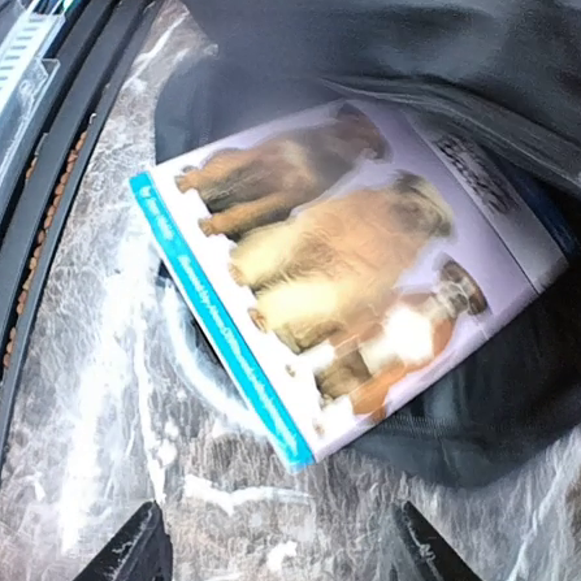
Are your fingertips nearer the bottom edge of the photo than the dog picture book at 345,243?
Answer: Yes.
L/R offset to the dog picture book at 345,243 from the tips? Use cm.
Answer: 3.2 centimetres to the right, roughly.
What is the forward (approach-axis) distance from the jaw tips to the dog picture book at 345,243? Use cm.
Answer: Roughly 13.6 centimetres ahead of the tips.
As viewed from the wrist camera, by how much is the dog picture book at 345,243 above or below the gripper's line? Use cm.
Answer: It's 2.2 centimetres up.
